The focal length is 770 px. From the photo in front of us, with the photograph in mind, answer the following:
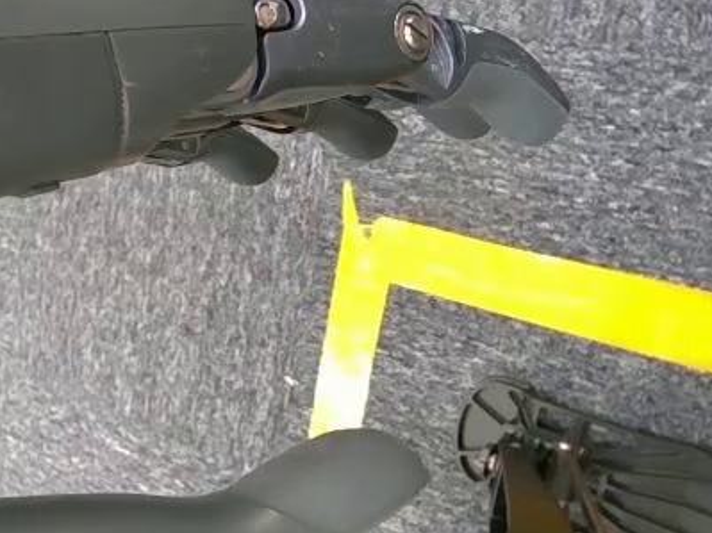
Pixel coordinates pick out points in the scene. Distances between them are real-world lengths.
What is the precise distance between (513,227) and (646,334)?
12.4cm

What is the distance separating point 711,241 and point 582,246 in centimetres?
8.6

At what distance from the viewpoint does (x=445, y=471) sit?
0.629 m

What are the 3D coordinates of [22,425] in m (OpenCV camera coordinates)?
(-0.397, 0.189, 0.903)

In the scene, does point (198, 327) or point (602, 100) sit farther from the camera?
point (198, 327)

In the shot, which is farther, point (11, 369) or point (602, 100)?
point (11, 369)

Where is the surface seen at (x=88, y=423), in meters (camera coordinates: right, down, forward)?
(-0.297, 0.174, 0.845)

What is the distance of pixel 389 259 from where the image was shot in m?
0.635

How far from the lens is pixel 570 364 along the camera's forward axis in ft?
1.861

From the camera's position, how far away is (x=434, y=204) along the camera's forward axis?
614 millimetres

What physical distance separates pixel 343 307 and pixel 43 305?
0.397 metres

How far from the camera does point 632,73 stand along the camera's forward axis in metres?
0.533

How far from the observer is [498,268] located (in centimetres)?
59.1

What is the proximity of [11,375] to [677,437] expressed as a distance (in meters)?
0.735

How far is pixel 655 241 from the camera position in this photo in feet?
1.746

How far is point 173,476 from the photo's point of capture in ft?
2.586

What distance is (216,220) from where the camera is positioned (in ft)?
2.394

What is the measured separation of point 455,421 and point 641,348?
159mm

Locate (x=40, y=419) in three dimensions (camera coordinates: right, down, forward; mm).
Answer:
(-368, 179, 887)

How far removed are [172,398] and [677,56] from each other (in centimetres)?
55.1
